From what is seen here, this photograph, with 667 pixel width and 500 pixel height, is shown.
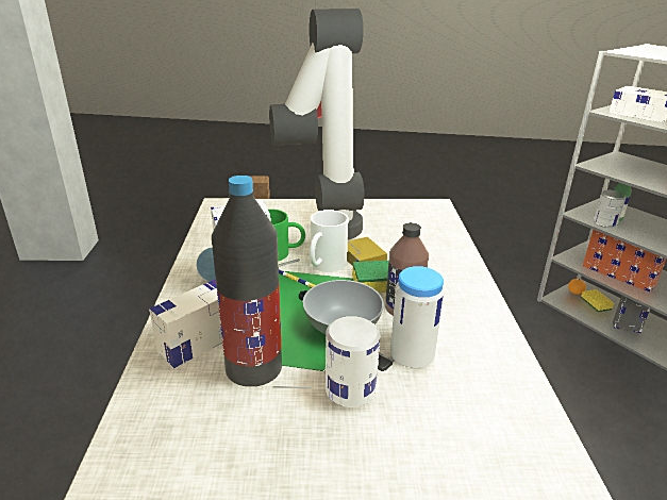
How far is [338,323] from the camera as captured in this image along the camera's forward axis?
2.392 feet

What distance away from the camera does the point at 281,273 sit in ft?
3.400

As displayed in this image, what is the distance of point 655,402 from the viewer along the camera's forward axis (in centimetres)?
162.3

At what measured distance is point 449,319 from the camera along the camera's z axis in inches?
36.56

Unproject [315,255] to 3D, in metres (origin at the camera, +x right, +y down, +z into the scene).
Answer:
(-0.037, 0.012, 1.050)

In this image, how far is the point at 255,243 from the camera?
26.02 inches

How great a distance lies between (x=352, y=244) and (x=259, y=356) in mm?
420

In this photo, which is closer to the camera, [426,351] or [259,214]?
[259,214]

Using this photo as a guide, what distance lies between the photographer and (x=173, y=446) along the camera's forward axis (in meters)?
0.677

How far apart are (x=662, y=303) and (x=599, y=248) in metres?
0.258

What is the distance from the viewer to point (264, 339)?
0.737 metres

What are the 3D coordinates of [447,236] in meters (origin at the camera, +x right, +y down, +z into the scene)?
(0.258, -0.030, 1.199)

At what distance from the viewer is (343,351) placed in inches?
27.18

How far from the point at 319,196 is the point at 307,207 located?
0.174 m

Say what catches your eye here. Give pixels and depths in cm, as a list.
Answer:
- jar [416, 316]: 76.3 cm
- bowl [342, 302]: 93.5 cm
- bottle [248, 287]: 68.5 cm
- mug [329, 240]: 102.0 cm

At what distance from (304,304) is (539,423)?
1.265 ft

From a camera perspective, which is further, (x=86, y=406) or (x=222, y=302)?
(x=86, y=406)

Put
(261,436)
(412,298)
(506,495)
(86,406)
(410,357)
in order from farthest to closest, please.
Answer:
(86,406) → (410,357) → (412,298) → (261,436) → (506,495)
